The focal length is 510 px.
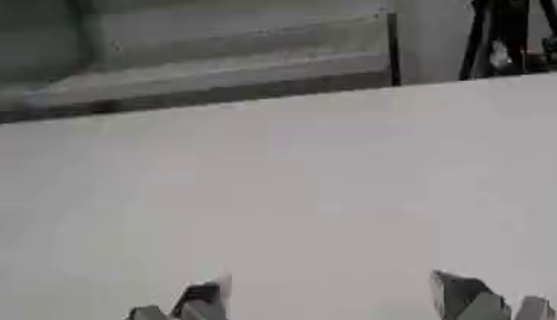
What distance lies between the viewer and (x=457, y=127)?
0.471 metres

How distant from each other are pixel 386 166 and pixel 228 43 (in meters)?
1.059

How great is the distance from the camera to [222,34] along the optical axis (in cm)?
149.8

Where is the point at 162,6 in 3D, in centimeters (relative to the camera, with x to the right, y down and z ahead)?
(-33.0, -44.0, 151.2)

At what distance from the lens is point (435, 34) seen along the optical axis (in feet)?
4.610

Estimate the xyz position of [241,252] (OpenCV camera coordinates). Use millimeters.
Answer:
(-24, 63, 345)

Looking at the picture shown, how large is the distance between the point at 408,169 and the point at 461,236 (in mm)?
107

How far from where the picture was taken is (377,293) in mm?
277

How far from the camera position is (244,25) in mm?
1473

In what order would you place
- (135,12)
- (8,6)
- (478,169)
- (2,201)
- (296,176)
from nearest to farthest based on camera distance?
(478,169), (296,176), (2,201), (8,6), (135,12)

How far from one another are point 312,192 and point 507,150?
0.549 feet

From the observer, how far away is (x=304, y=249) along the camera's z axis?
1.094 feet

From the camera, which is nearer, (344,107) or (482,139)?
(482,139)

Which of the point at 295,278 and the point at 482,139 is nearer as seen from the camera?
the point at 295,278

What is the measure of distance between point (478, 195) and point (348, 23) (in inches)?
43.11

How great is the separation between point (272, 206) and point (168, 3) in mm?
1245

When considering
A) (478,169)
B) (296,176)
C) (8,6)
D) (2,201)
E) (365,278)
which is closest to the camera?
(365,278)

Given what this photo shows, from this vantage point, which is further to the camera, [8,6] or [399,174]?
[8,6]

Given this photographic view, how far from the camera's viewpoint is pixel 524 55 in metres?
0.984

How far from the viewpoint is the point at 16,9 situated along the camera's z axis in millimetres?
1341

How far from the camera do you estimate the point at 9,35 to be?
1317mm

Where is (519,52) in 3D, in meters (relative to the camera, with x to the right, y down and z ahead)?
(0.485, -0.216, 0.982)

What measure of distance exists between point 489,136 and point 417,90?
0.552ft
